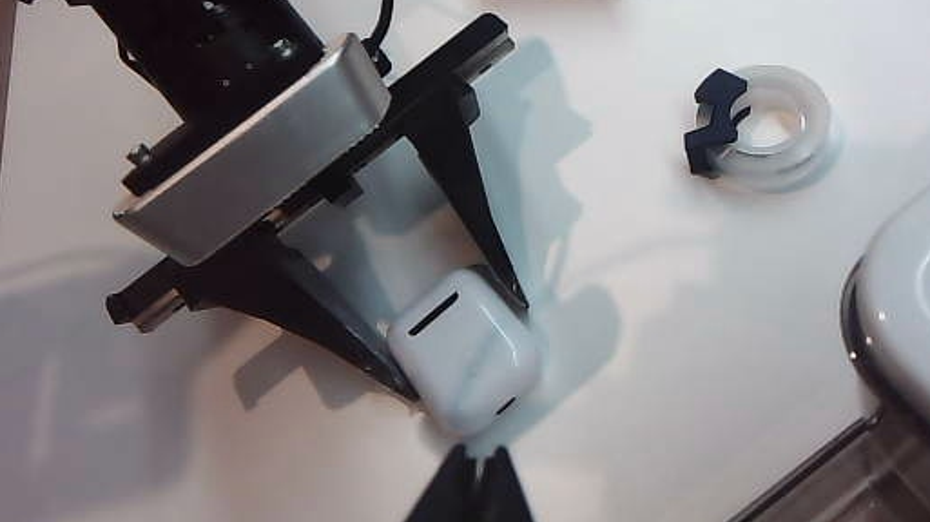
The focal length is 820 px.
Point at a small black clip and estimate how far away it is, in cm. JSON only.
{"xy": [720, 89], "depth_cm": 31.9}
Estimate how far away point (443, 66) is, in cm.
30.9
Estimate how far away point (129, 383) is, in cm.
35.2
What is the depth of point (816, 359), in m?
0.271
